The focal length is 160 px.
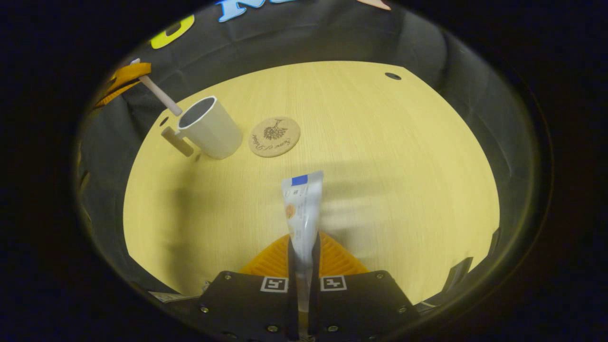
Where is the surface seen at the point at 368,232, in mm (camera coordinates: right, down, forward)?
(78, 79, 163)

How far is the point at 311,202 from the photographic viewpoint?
5.06 inches

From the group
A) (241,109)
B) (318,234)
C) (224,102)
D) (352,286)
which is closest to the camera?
(352,286)

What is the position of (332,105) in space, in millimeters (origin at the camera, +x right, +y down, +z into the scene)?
(56, -158, 272)

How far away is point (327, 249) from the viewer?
4.26 inches

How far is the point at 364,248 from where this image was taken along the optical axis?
15.5 cm

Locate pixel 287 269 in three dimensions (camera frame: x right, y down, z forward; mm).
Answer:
(-11, 70, 82)

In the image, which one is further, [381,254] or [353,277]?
[381,254]

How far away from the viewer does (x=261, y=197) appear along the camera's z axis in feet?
0.67

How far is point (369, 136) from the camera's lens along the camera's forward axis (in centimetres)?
22.6

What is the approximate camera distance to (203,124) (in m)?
0.17

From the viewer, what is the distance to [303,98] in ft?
0.98

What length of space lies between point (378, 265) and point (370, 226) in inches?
2.38

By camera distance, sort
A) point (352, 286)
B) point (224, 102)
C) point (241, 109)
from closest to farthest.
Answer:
point (352, 286) < point (241, 109) < point (224, 102)

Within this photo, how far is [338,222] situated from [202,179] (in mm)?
242

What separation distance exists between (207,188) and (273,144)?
0.468 ft

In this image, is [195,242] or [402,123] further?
[402,123]

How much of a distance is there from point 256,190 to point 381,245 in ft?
0.62

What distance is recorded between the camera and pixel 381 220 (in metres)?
0.17

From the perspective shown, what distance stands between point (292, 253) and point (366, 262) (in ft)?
0.34

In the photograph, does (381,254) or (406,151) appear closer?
(381,254)

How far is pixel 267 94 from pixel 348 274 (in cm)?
41.5

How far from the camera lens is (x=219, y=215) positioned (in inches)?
7.85
